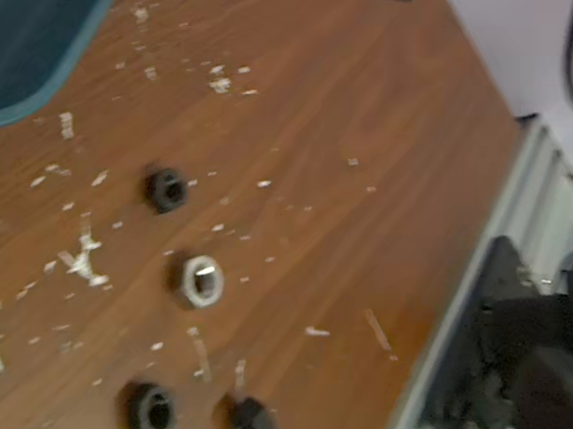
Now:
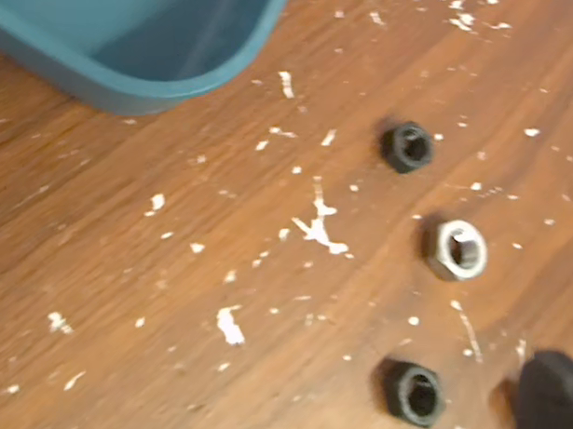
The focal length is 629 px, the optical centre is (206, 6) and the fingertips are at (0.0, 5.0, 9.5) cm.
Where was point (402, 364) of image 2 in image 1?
[144, 385]
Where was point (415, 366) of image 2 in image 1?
[155, 386]
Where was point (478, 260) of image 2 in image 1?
[214, 290]
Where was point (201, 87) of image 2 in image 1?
out of view
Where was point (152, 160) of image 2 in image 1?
out of view
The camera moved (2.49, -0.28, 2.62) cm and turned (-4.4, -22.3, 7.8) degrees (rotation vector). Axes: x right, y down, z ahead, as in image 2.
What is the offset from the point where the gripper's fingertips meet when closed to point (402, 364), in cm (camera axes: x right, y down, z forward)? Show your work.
Same point in image 1: (144, 385)
Lens distortion: small, but non-square pixels can throw off triangulation
Depth by eye ≈ 26.7 cm
Right of the camera ≈ 8.3 cm
Down from the camera ≈ 14.1 cm
Offset = (right, down, depth) - fingertips = (8.3, 14.1, 26.7) - (0.0, 5.0, 9.5) = (8.3, 9.1, 17.2) cm
Is that point where the fingertips would close? no
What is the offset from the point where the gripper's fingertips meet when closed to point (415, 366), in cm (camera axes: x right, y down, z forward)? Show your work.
Same point in image 1: (155, 386)
Lens distortion: small, but non-square pixels can throw off triangulation
Depth by eye ≈ 26.5 cm
Right of the camera ≈ 8.8 cm
Down from the camera ≈ 14.1 cm
Offset = (right, down, depth) - fingertips = (8.8, 14.1, 26.5) - (0.0, 5.0, 9.5) = (8.8, 9.1, 17.0) cm
Is that point where the fingertips would close? no
